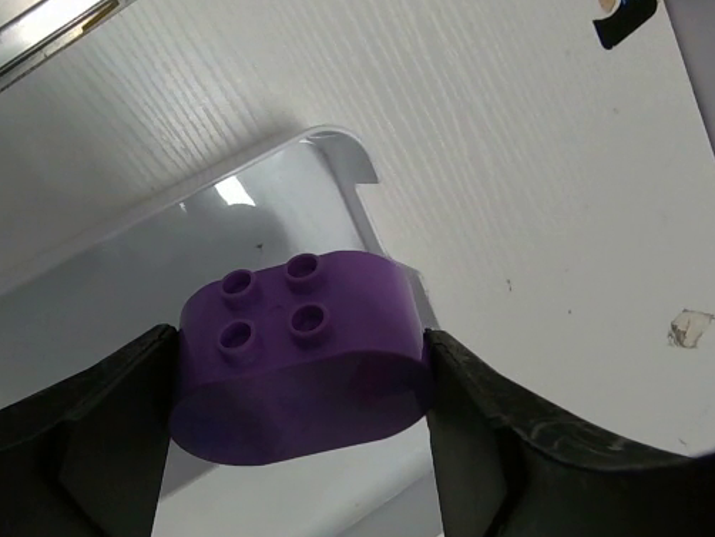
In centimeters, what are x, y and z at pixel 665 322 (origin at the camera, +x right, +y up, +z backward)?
(15.8, -2.8, -29.5)

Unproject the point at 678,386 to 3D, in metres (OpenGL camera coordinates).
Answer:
(0.173, -0.064, -0.309)

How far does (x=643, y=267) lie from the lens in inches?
11.02

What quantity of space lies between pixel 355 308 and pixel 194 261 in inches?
3.50

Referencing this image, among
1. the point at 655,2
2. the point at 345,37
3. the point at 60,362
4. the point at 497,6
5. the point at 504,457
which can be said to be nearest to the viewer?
the point at 504,457

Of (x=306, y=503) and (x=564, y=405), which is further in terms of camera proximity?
(x=564, y=405)

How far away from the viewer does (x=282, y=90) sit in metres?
0.19

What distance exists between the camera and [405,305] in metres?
0.13

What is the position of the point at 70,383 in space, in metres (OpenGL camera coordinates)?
(-0.052, -0.021, -0.098)

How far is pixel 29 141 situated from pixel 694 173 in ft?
0.95

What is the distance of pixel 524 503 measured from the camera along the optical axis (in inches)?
2.91

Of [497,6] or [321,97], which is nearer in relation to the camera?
[321,97]

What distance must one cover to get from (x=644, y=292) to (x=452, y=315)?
111 mm

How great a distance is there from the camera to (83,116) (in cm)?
16.9

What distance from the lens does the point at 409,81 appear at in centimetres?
21.1

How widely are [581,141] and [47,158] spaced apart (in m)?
0.21

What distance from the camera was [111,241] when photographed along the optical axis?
0.18 metres

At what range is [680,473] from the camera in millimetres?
43

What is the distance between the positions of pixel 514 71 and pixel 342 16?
76 mm

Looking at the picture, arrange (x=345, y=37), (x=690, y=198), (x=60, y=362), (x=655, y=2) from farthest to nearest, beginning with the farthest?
(x=690, y=198) → (x=655, y=2) → (x=345, y=37) → (x=60, y=362)

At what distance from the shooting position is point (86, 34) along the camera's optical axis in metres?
0.17

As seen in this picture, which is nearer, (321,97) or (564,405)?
(321,97)

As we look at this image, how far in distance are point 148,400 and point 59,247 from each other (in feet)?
0.28
